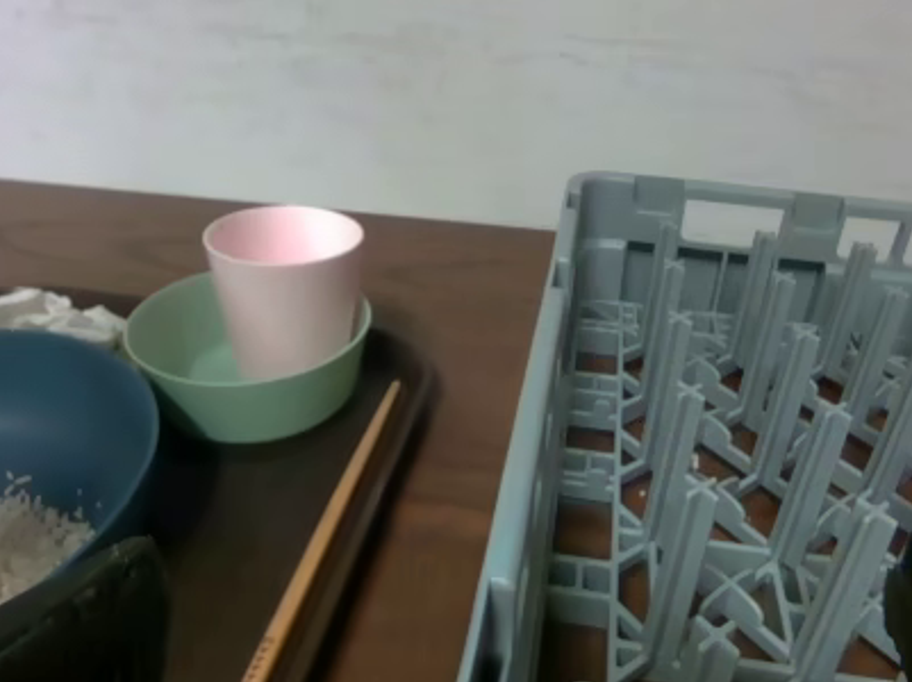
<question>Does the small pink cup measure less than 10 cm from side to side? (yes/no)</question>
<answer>yes</answer>
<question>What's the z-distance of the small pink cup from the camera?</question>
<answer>Roughly 33.6 cm from the viewpoint.</answer>
